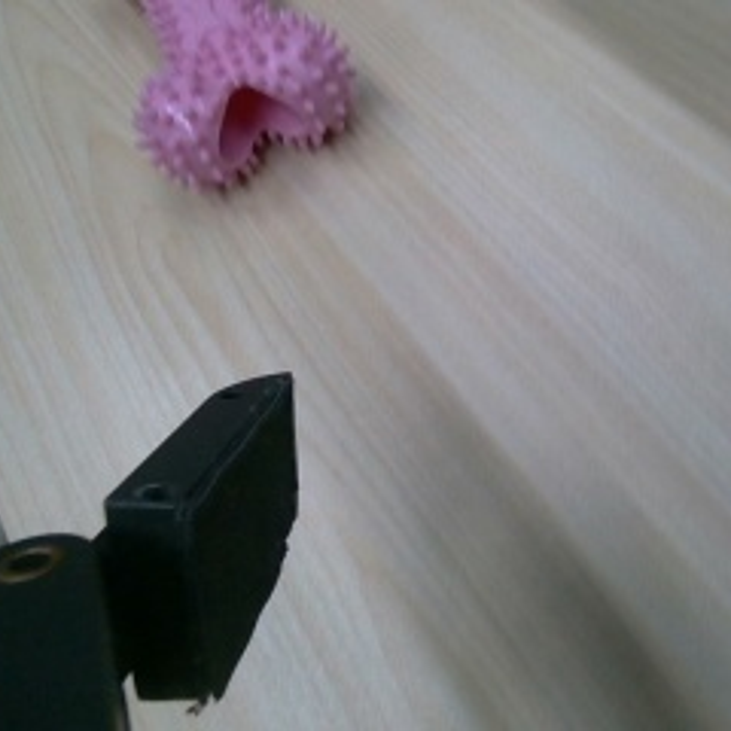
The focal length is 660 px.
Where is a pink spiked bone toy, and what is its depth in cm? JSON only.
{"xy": [251, 83], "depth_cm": 16.4}
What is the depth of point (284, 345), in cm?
16.4
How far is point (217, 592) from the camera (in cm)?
7.1
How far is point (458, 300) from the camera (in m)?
0.161
